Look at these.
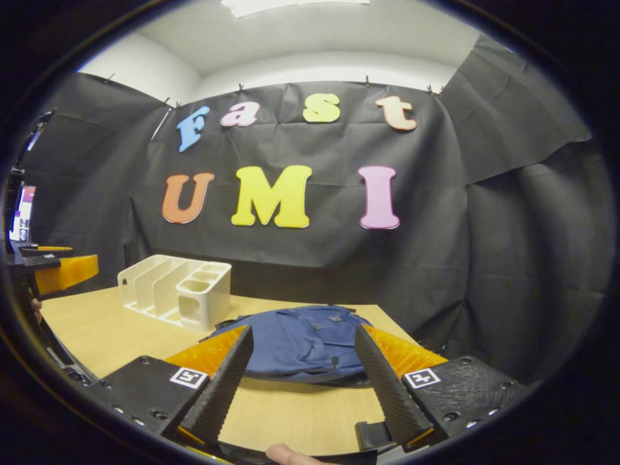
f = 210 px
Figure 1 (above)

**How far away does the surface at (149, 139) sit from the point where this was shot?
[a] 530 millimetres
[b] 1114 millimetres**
[b] 1114 millimetres

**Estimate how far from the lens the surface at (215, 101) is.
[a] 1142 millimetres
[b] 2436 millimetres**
[a] 1142 millimetres

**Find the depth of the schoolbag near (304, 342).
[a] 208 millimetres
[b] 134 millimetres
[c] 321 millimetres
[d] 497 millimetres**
[c] 321 millimetres

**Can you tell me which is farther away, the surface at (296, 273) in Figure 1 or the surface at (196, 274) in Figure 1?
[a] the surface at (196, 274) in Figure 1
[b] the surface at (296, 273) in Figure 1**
[b] the surface at (296, 273) in Figure 1

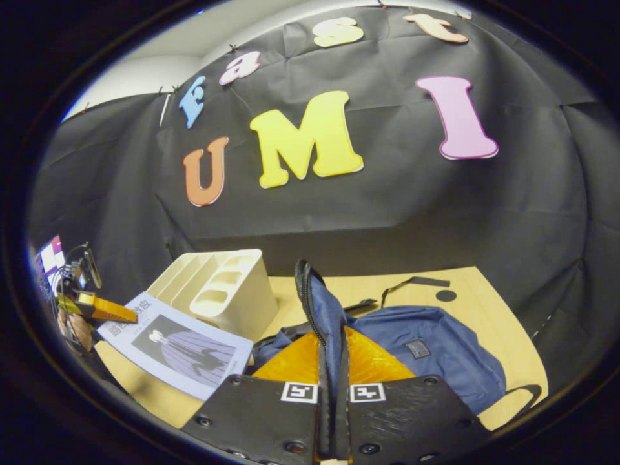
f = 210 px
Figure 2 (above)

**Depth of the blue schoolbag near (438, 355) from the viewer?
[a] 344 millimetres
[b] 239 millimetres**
[b] 239 millimetres

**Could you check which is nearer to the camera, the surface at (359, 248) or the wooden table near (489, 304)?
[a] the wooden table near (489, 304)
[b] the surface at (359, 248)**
[a] the wooden table near (489, 304)

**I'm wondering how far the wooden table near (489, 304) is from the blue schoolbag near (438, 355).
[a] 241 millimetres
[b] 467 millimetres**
[a] 241 millimetres

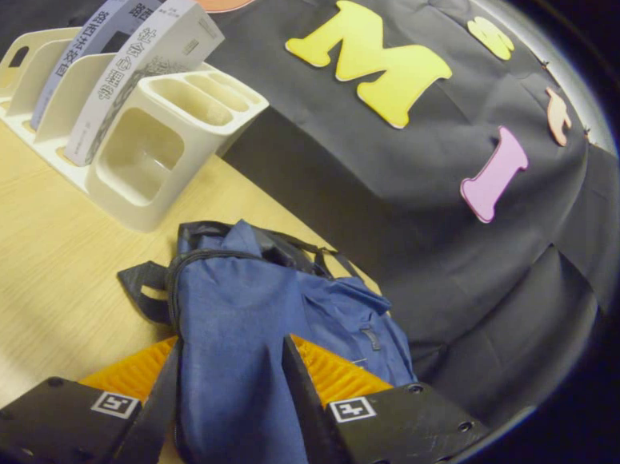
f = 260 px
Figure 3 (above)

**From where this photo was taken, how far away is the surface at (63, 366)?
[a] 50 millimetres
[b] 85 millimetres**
[b] 85 millimetres

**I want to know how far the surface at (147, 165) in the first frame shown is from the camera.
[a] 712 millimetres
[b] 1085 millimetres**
[b] 1085 millimetres

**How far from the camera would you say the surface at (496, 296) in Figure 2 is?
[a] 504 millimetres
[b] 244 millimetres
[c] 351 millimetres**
[c] 351 millimetres

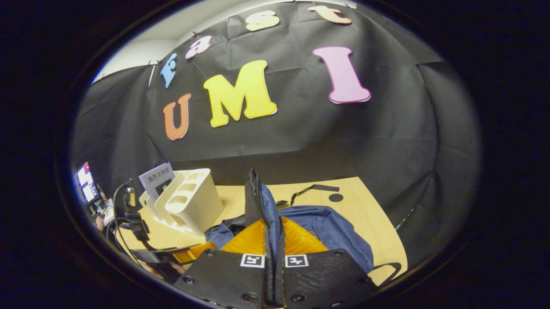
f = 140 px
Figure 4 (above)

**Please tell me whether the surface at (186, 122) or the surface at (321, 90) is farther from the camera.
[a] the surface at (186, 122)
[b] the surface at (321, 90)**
[a] the surface at (186, 122)

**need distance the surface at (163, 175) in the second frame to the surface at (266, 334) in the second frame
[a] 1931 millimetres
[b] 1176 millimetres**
[b] 1176 millimetres

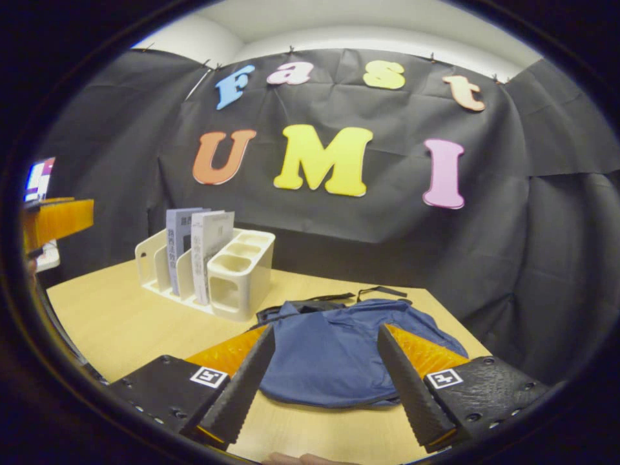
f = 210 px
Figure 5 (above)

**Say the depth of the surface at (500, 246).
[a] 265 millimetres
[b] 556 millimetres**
[b] 556 millimetres

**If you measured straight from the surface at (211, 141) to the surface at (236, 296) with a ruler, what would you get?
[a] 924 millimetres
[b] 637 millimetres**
[a] 924 millimetres

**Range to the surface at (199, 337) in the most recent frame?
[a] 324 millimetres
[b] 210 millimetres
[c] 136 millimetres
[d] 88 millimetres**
[a] 324 millimetres

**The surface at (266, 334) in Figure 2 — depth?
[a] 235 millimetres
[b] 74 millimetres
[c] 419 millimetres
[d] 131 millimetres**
[c] 419 millimetres

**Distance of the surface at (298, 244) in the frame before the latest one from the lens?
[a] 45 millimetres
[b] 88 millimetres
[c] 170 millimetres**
[b] 88 millimetres

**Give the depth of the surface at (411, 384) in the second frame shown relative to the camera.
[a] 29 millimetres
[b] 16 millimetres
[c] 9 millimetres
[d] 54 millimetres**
[d] 54 millimetres

